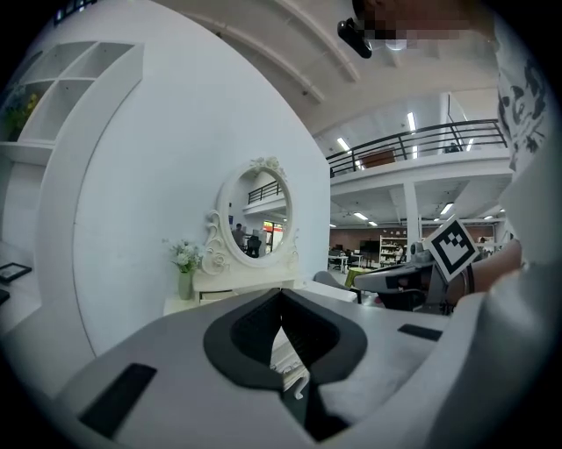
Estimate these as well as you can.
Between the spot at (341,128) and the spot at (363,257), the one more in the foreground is the spot at (341,128).
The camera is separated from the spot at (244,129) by 2.5 feet.
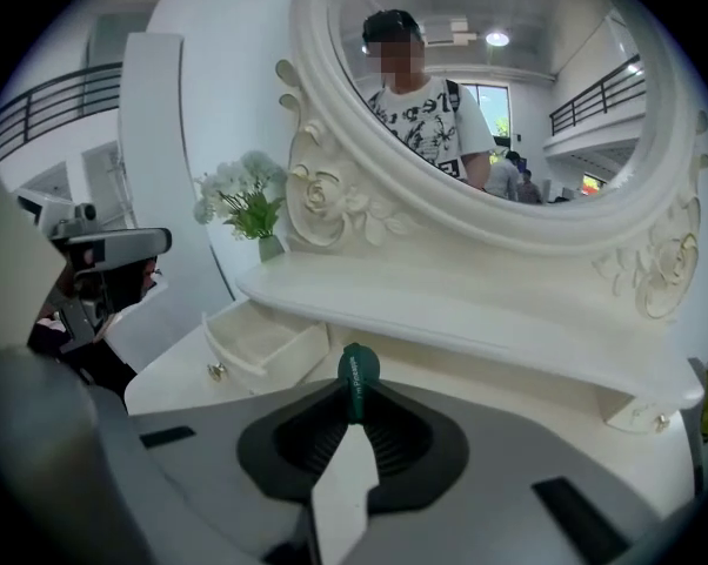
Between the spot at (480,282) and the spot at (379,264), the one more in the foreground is the spot at (480,282).
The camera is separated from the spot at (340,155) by 0.7 feet.
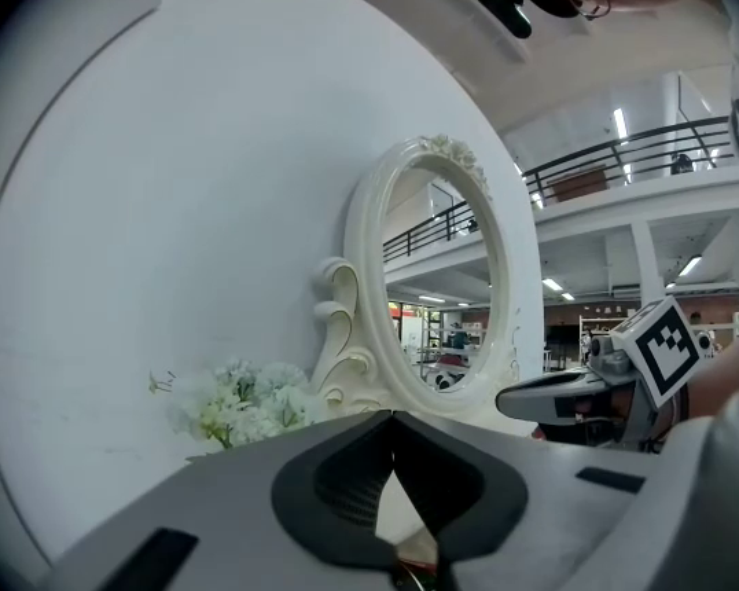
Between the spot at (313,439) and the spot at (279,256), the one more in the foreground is the spot at (313,439).
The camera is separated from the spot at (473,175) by 1.7 feet.
